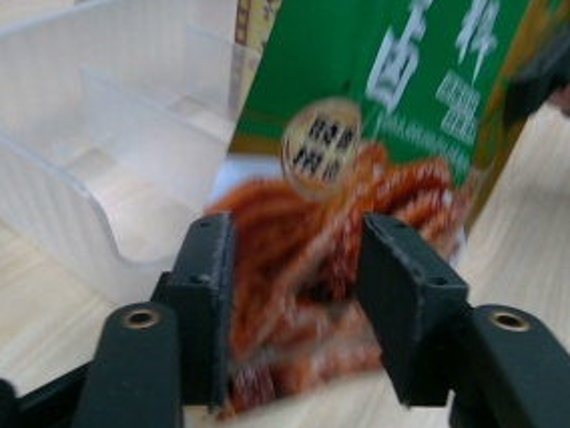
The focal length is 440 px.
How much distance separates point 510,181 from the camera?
369 millimetres

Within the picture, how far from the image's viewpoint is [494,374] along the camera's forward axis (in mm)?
62

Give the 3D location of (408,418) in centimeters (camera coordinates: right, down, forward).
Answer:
(5.9, 9.8, 21.0)

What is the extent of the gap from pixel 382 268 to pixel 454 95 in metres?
0.093

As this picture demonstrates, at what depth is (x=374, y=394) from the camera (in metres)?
0.215

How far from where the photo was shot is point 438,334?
79mm

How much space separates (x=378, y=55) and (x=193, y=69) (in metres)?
0.241

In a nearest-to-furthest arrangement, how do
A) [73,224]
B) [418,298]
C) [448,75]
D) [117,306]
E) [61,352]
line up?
[418,298] < [448,75] < [73,224] < [61,352] < [117,306]

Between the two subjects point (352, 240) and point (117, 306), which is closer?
point (352, 240)

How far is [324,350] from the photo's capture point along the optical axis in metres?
0.167

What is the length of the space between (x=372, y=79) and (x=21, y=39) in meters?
0.192

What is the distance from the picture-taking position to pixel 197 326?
74mm

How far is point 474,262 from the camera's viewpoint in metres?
0.294

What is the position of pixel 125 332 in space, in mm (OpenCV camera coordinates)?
(-24, 18, 64)

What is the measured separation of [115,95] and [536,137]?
383 mm

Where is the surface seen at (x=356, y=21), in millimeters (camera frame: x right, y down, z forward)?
(20, -55, 126)

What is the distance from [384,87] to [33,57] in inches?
7.79

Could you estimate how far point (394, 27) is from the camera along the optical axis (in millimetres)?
133

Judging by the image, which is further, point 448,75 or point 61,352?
point 61,352

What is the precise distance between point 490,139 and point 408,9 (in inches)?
3.04

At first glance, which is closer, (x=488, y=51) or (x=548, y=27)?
(x=488, y=51)

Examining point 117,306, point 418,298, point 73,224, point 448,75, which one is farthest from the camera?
point 117,306

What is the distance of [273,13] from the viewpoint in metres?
0.285
